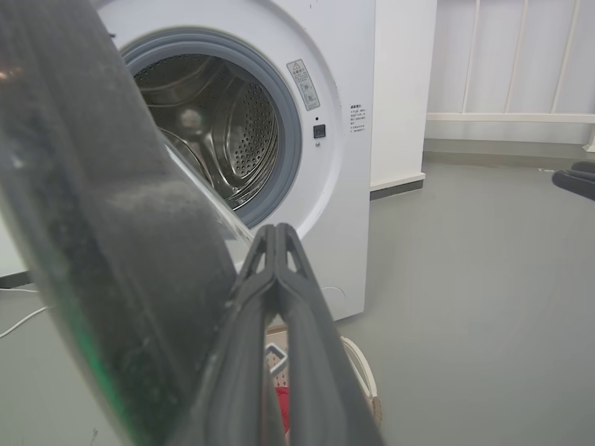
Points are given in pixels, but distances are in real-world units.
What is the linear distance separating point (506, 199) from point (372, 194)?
21.36 inches

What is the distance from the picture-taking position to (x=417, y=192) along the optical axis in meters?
1.41

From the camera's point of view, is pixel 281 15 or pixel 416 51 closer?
pixel 281 15

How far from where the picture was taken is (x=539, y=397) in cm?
58.4

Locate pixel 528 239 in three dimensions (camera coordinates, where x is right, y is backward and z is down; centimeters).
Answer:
(76.4, -102.7, 5.4)

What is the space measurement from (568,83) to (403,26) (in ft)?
3.38

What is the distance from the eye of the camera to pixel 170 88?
731mm

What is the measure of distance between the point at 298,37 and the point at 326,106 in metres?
0.12

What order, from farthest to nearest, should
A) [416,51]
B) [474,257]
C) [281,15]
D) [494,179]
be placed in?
[494,179]
[416,51]
[474,257]
[281,15]

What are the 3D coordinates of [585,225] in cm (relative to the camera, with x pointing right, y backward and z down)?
(100.8, -107.6, 0.8)

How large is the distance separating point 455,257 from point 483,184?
0.65m

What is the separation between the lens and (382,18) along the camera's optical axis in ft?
3.46

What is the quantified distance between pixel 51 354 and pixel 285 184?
2.510 ft

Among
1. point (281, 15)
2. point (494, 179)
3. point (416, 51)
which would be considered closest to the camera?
point (281, 15)

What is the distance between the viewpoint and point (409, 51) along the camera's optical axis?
1.15 metres

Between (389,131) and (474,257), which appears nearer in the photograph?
(474,257)

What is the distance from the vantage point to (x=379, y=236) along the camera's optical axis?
111.9 cm

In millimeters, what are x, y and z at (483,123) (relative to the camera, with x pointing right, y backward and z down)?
(1074, -1779, -578)

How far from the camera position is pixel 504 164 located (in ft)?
5.37

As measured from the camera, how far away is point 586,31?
1344mm

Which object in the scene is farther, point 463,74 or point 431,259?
point 463,74

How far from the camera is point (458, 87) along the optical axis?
1728mm

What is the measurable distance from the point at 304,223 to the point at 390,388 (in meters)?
0.38
